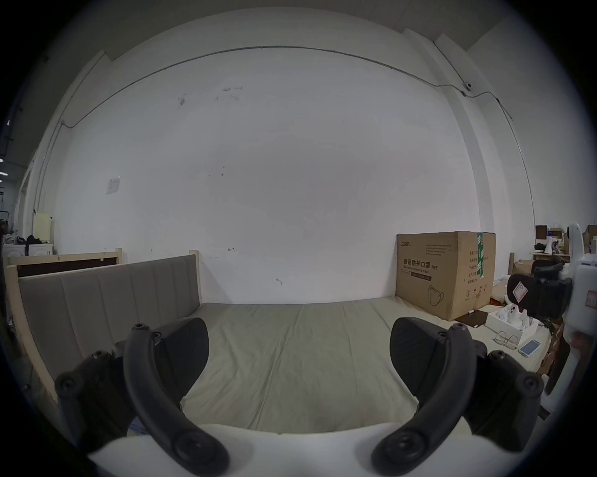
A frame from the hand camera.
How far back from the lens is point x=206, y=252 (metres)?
1.164 m or so.

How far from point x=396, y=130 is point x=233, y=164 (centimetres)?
148.1 cm or so.

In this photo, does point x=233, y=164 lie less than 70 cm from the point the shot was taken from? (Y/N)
N.

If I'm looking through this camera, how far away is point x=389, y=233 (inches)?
50.3 in or so.

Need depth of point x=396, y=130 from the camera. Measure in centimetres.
128.7 cm.

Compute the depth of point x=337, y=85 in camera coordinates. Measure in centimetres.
I'd estimate 125.1 cm.

